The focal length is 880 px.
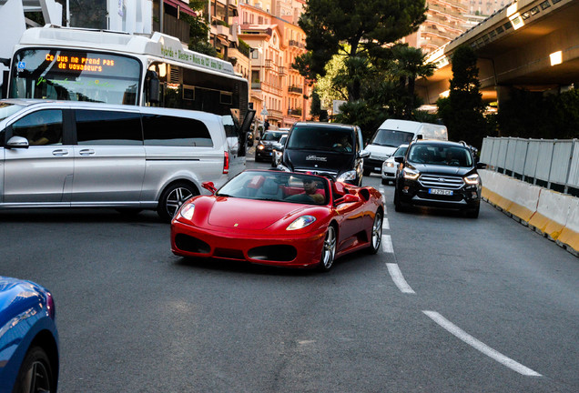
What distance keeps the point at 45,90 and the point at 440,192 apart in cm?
867

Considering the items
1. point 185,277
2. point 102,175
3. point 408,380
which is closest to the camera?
point 408,380

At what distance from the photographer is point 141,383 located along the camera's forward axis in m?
5.19

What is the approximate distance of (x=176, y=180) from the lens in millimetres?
14836

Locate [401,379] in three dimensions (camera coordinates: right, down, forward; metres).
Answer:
(0.71, 1.16, 5.59)

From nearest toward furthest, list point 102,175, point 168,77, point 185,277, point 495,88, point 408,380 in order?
point 408,380 → point 185,277 → point 102,175 → point 168,77 → point 495,88

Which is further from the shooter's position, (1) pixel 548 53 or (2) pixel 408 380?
(1) pixel 548 53

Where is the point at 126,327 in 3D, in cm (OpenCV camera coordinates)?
(-124, 99, 673)

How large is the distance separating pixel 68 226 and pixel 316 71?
197 feet

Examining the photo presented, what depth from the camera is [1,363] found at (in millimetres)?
3150

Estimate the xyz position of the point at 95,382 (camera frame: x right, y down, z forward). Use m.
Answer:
(-1.13, 1.09, 5.16)

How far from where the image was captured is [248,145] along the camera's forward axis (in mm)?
66500

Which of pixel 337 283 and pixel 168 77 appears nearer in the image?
pixel 337 283

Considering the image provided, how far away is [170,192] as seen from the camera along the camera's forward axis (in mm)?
14672

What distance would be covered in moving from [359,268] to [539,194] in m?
8.75

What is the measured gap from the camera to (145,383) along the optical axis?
5191 mm

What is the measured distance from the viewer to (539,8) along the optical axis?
37.3 meters

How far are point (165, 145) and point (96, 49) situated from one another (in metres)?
4.07

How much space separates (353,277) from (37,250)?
12.7 ft

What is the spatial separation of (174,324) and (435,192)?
13375 millimetres

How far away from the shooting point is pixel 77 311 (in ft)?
23.7

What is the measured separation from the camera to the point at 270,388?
5215 mm

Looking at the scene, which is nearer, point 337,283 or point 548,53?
point 337,283
